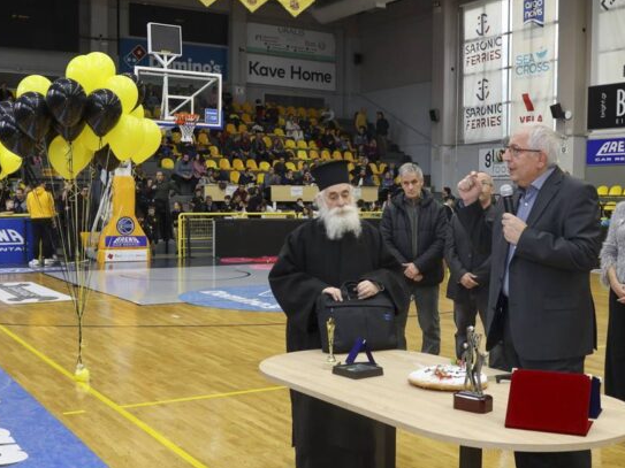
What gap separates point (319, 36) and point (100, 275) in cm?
1613

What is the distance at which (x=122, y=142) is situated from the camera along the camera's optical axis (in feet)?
27.7

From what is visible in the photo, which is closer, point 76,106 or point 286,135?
point 76,106

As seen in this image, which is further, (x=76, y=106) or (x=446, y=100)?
(x=446, y=100)

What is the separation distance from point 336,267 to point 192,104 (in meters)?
14.9

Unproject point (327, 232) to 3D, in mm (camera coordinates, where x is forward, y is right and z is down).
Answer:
(3926, 73, -4)

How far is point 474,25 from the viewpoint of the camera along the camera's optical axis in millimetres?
23168

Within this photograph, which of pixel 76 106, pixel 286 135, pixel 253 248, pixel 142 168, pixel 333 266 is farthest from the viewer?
pixel 286 135

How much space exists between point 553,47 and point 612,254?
1699 cm

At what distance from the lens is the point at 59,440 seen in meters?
4.72

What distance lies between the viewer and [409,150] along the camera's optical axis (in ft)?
87.2

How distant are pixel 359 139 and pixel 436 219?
2033 centimetres

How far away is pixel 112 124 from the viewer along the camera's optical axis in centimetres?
690

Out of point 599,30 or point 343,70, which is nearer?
point 599,30

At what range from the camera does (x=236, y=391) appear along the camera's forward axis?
6.05m

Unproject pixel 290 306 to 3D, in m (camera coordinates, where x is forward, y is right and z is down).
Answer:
(3.90, -0.11, 0.36)

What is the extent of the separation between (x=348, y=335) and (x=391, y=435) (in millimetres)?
534

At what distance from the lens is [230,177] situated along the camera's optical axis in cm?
2163

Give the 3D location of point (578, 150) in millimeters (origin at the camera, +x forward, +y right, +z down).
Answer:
(19675, 6514, -2051)

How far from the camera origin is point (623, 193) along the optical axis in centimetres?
1867

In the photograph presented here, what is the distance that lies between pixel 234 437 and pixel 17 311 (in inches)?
239

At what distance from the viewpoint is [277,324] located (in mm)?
9314

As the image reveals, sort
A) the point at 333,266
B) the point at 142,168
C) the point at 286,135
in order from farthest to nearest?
the point at 286,135, the point at 142,168, the point at 333,266
